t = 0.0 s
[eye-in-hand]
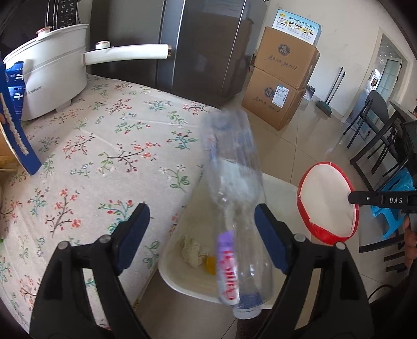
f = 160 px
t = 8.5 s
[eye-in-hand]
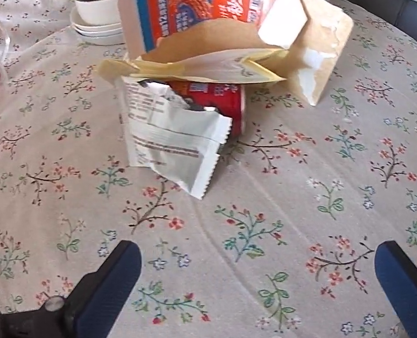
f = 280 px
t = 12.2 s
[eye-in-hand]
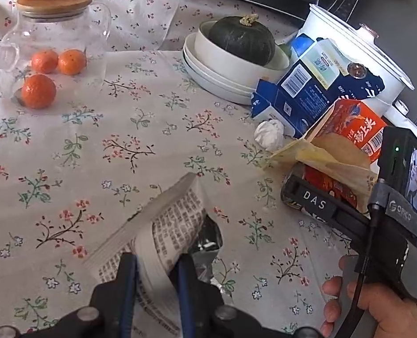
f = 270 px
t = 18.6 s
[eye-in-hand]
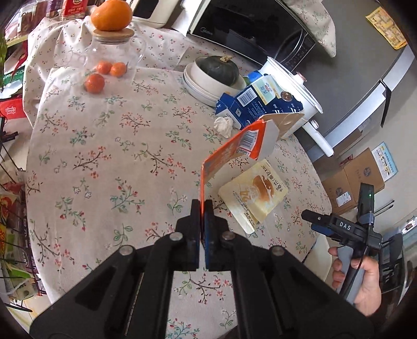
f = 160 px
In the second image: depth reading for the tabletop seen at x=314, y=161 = 229 mm
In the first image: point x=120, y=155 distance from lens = 184 mm
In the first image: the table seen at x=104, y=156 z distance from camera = 178 mm
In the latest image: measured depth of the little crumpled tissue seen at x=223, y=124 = 322 mm
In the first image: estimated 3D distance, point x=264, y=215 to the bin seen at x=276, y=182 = 203 mm
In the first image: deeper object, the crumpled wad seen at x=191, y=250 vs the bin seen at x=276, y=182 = the crumpled wad
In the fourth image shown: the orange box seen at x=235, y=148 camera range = 153 mm
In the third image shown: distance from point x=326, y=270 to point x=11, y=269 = 306 mm
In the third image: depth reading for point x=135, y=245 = 112 mm
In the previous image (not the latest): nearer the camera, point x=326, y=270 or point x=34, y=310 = point x=34, y=310
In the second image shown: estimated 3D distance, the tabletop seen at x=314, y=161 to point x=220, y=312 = 146 mm
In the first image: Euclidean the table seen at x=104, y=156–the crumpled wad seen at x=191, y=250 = 310 mm
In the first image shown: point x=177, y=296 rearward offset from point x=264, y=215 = 211 mm
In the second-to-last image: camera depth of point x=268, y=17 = 535 mm
